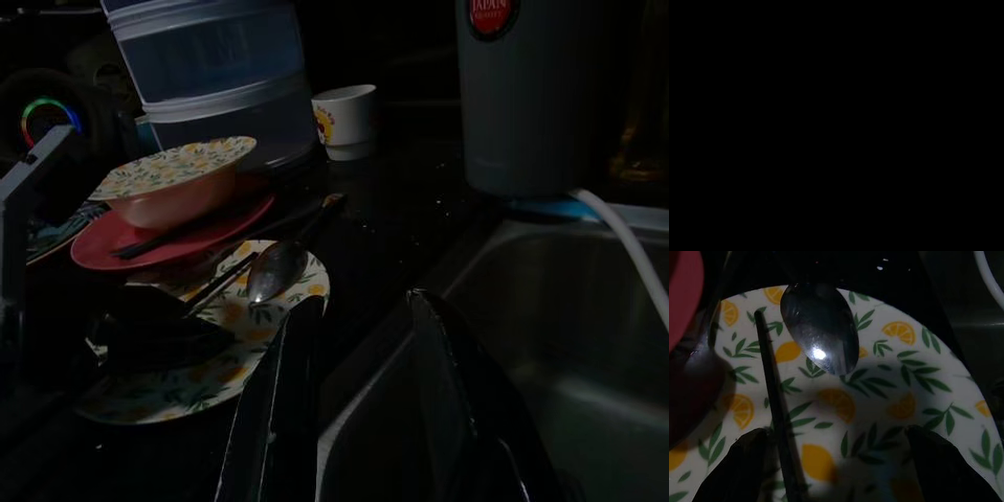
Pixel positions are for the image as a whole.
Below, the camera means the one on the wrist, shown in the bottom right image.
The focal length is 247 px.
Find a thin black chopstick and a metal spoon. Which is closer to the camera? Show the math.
Thin black chopstick: at (783, 446), depth ≈ 10.2 cm
Metal spoon: at (819, 326), depth ≈ 13.6 cm
Depths: 10.2 < 13.6
Closer: thin black chopstick
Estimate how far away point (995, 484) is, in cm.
10.8
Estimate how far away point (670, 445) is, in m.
0.112
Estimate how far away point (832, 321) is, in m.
0.136
